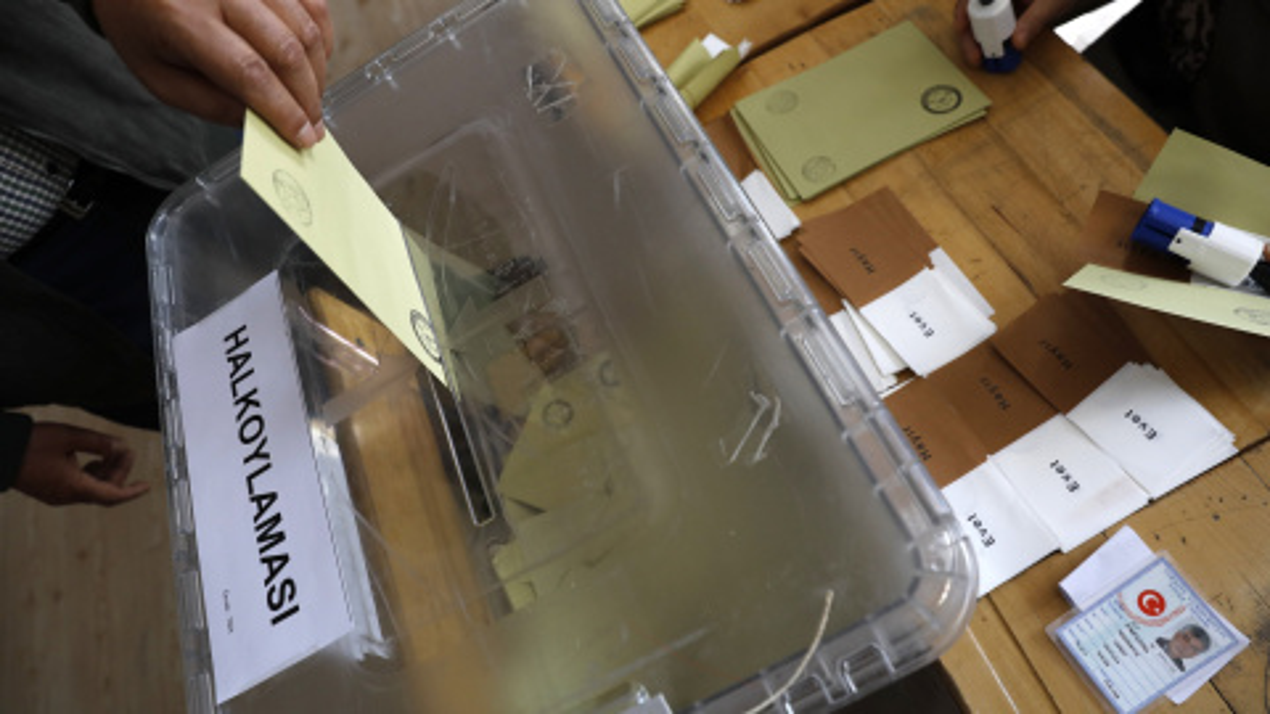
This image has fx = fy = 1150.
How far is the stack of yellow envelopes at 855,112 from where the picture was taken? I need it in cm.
about 79.5 cm
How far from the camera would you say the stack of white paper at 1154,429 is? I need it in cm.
about 64.4 cm
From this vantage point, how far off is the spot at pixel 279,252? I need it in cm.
about 70.5 cm
